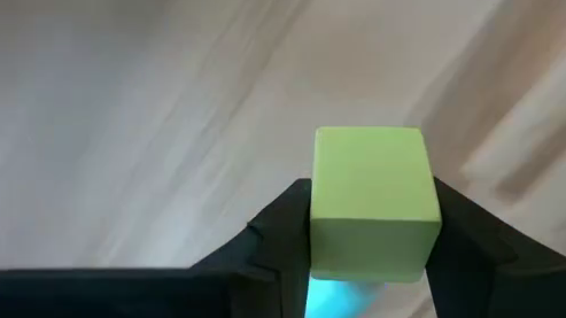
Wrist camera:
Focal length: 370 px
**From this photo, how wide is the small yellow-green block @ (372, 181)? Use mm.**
30 millimeters.

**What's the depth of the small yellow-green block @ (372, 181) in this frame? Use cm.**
8.8 centimeters.

